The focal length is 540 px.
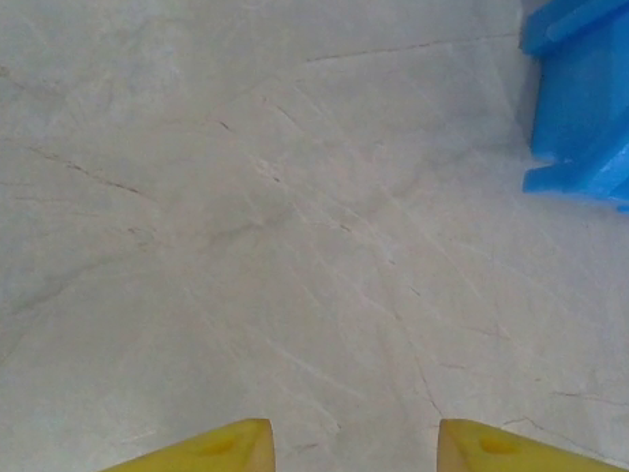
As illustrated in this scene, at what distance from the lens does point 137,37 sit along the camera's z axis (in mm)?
199

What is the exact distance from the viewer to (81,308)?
0.20 metres

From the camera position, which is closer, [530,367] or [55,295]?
[55,295]

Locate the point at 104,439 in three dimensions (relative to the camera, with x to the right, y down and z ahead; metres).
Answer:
(-0.078, 0.076, 0.202)

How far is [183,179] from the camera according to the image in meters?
0.20

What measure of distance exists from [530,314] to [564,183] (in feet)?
0.23

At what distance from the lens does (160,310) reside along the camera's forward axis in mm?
203

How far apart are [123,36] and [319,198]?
9.2cm

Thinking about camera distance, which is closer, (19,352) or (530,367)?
(19,352)

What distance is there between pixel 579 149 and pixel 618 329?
98 mm

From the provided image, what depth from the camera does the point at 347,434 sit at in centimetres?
21.4

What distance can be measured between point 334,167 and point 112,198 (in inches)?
3.27

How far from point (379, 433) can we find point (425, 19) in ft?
0.55

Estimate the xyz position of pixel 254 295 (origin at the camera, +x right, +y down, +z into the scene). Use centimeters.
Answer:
(-2.3, 2.3, 20.8)

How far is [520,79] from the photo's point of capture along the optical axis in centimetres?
21.8

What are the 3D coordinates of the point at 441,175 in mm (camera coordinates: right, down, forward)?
(52, -25, 215)

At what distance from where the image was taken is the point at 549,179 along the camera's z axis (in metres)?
0.19

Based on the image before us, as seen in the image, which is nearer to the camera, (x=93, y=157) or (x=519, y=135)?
(x=93, y=157)

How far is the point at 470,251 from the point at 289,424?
0.331ft

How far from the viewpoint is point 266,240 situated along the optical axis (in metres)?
0.21

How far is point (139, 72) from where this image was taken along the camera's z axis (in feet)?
0.65
